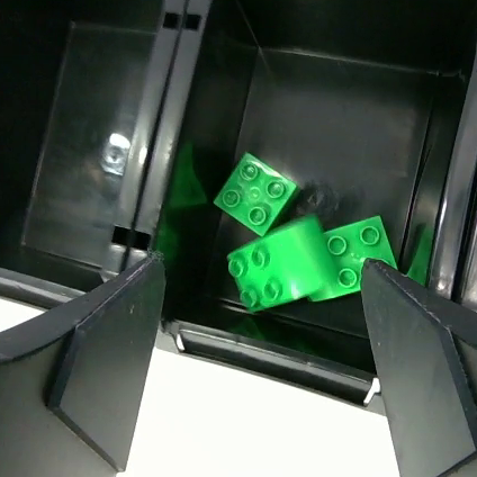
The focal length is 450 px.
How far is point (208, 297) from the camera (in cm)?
24.0
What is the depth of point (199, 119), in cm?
18.7
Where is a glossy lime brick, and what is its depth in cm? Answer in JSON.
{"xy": [255, 194], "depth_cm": 22.2}
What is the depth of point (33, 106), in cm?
25.4
